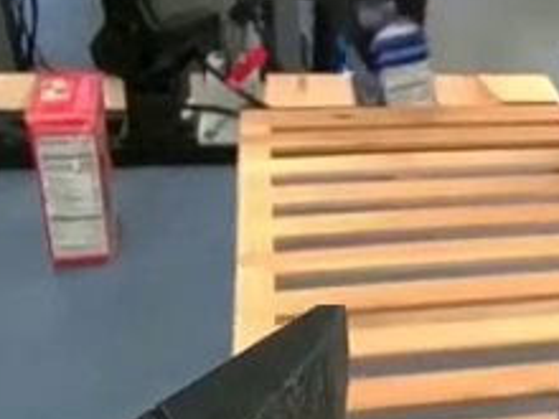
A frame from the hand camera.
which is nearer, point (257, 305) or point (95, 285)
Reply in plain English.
Of point (257, 305) and point (95, 285), the lower depth value goes to point (257, 305).

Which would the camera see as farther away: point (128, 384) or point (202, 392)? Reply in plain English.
Ranking point (128, 384) and point (202, 392) by depth, the farther comes out as point (128, 384).

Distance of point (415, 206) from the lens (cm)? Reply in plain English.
From the viewpoint of this photo, point (415, 206) is 41.0 centimetres away.

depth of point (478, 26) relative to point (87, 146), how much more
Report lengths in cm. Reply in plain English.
Subtracting the depth of point (87, 146) from that of point (478, 26) gives 255.0 centimetres.

